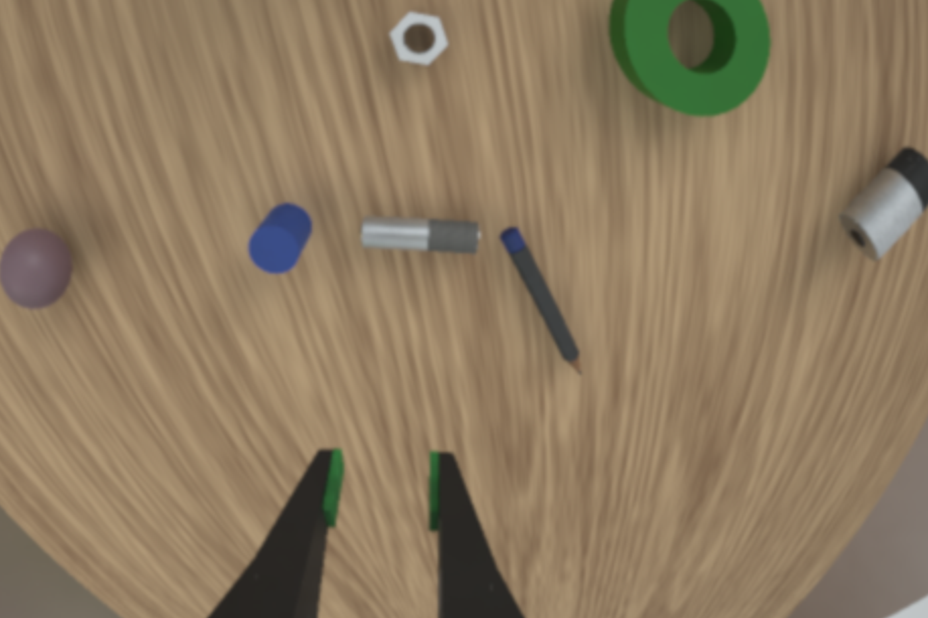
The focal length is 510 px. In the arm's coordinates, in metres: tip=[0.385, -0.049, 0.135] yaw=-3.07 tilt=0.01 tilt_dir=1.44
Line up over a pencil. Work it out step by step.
Pencil: at (542, 294)
Spot straight below the gripper: (404, 263)
Offset right in the image ~ 0.064 m
Offset up in the image ~ -0.010 m
Image right, in the arm's axes = (cos(yaw), sin(yaw)) = (cos(-3.07), sin(-3.07)) = (-0.997, -0.072)
Image up, in the arm's axes = (-sin(yaw), cos(yaw)) = (0.072, -0.997)
Move = offset right * image right + offset up * image up = 0.064 * (-0.997, -0.072) + (-0.010) * (0.072, -0.997) = (-0.065, 0.005) m
Goal = tip + move = (0.385, -0.049) + (-0.065, 0.005) = (0.320, -0.044) m
Distance to move = sqrt((-0.065)**2 + 0.005**2) = 0.065 m
Lined up before moving (within 0.02 m)? 0.065 >= 0.02, so no
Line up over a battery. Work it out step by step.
Battery: at (420, 234)
Spot straight below the gripper: (404, 263)
Offset right in the image ~ 0.008 m
Offset up in the image ~ 0.022 m
Image right, in the arm's axes = (cos(yaw), sin(yaw)) = (cos(-3.07), sin(-3.07)) = (-0.997, -0.072)
Image up, in the arm's axes = (-sin(yaw), cos(yaw)) = (0.072, -0.997)
Move = offset right * image right + offset up * image up = 0.008 * (-0.997, -0.072) + 0.022 * (0.072, -0.997) = (-0.006, -0.023) m
Goal = tip + move = (0.385, -0.049) + (-0.006, -0.023) = (0.379, -0.072) m
Distance to move = sqrt((-0.006)**2 + (-0.023)**2) = 0.024 m
Lined up before moving (within 0.02 m)? 0.024 >= 0.02, so no
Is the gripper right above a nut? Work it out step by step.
Nut: at (418, 55)
Spot straight below the gripper: (404, 263)
Offset right in the image ~ 0.006 m
Offset up in the image ~ 0.096 m
Image right, in the arm's axes = (cos(yaw), sin(yaw)) = (cos(-3.07), sin(-3.07)) = (-0.997, -0.072)
Image up, in the arm's axes = (-sin(yaw), cos(yaw)) = (0.072, -0.997)
Move = offset right * image right + offset up * image up = 0.006 * (-0.997, -0.072) + 0.096 * (0.072, -0.997) = (0.001, -0.096) m
Goal = tip + move = (0.385, -0.049) + (0.001, -0.096) = (0.386, -0.145) m
Distance to move = sqrt(0.001**2 + (-0.096)**2) = 0.096 m
Lined up (within 0.02 m)? 0.096 >= 0.02, so no
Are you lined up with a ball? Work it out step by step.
Ball: at (35, 268)
Spot straight below the gripper: (404, 263)
Offset right in the image ~ -0.180 m
Offset up in the image ~ 0.021 m
Image right, in the arm's axes = (cos(yaw), sin(yaw)) = (cos(-3.07), sin(-3.07)) = (-0.997, -0.072)
Image up, in the arm's axes = (-sin(yaw), cos(yaw)) = (0.072, -0.997)
Move = offset right * image right + offset up * image up = -0.180 * (-0.997, -0.072) + 0.021 * (0.072, -0.997) = (0.181, -0.008) m
Goal = tip + move = (0.385, -0.049) + (0.181, -0.008) = (0.566, -0.057) m
Distance to move = sqrt(0.181**2 + (-0.008)**2) = 0.181 m
Lined up (within 0.02 m)? 0.181 >= 0.02, so no
